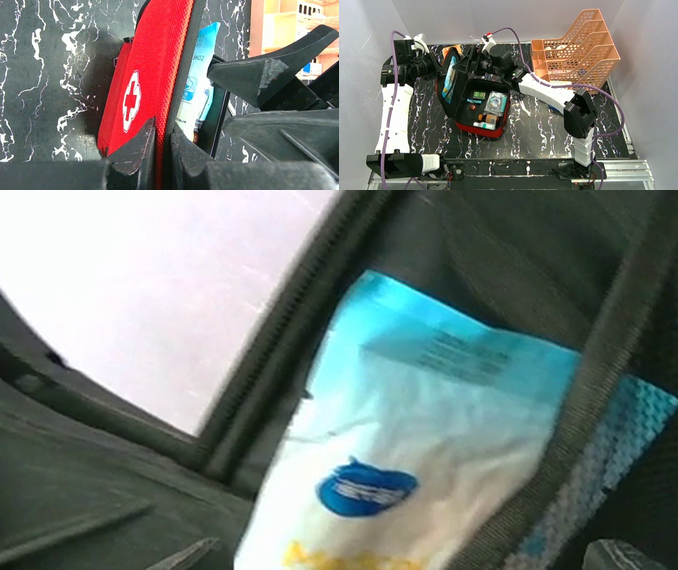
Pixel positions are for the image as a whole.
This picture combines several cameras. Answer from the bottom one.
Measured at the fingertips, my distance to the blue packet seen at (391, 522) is 2.9cm.
